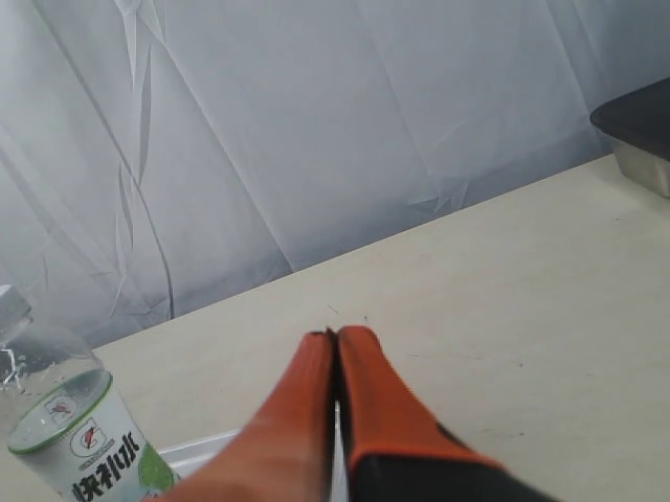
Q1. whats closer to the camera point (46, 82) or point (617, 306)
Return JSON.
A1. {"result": "point (617, 306)"}

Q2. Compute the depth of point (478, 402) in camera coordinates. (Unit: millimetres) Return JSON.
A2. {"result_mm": 394}

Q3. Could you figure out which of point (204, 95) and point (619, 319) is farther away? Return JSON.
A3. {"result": "point (204, 95)"}

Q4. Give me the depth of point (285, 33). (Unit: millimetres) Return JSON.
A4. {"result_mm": 686}

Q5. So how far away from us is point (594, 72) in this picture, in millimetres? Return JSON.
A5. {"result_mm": 686}

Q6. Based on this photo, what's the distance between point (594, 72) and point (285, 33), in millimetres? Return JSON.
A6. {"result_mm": 410}

